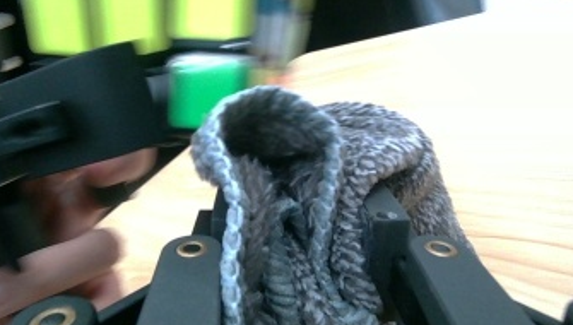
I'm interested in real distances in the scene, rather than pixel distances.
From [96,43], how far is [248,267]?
0.058 meters

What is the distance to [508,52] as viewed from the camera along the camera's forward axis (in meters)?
0.358

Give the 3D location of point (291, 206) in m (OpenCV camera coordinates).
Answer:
(0.001, 0.010, 0.083)

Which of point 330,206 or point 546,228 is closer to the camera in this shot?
point 330,206

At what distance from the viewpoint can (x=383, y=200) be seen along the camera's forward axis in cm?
8.1

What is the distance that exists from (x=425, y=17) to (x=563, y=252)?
1.462 metres

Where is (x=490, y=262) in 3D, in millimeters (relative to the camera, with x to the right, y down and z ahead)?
(102, 50, 191)

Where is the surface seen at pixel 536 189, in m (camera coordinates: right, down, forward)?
(0.140, 0.015, 0.216)

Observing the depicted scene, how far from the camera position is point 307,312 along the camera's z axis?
0.073 meters

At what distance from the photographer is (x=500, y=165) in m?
0.243

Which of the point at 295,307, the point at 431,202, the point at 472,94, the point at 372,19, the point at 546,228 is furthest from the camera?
the point at 372,19

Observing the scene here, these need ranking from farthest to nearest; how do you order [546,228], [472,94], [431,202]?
[472,94] → [546,228] → [431,202]

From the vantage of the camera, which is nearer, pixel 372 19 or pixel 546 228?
pixel 546 228

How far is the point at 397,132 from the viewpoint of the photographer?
92 millimetres

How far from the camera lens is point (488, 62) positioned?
360 mm

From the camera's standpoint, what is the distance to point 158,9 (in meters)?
0.074

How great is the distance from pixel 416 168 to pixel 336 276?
35mm

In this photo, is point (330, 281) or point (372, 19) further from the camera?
point (372, 19)

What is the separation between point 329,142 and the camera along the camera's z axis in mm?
83

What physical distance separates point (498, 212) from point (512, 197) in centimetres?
1.4

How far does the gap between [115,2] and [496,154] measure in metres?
0.250

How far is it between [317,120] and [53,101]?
0.186ft

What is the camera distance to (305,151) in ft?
0.281
